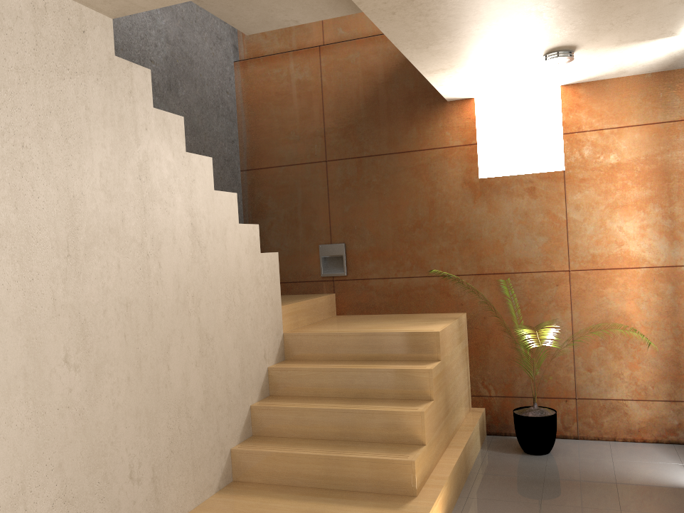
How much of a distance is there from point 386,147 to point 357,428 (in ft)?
7.65

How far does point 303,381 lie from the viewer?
3.87m

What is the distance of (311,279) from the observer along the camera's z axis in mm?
5194

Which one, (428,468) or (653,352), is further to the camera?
(653,352)

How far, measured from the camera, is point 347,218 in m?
5.07

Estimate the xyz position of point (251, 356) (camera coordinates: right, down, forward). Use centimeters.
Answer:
(-54, 60, 377)

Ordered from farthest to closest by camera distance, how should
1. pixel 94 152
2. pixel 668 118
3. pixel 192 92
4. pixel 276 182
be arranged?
pixel 276 182
pixel 192 92
pixel 668 118
pixel 94 152

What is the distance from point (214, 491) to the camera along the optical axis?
332 cm

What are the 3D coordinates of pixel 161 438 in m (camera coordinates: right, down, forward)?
(-0.84, 0.85, 2.93)

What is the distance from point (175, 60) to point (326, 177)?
1444 mm

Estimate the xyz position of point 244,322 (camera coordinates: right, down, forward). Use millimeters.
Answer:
(-574, 389, 3719)

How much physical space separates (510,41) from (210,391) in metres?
2.48

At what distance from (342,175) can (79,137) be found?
275cm

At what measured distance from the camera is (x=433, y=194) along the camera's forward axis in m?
4.82

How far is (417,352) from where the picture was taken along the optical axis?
3.88 meters

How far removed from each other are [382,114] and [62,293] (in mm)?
3151

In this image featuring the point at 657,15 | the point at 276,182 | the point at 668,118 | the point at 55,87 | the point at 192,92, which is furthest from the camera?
the point at 276,182

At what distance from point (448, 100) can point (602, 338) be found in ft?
6.73

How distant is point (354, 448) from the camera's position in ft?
11.1

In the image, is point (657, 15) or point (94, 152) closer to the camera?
point (94, 152)

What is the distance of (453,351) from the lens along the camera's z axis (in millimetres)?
4227

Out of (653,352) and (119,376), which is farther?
(653,352)

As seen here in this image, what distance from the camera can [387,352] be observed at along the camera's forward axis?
3944 millimetres
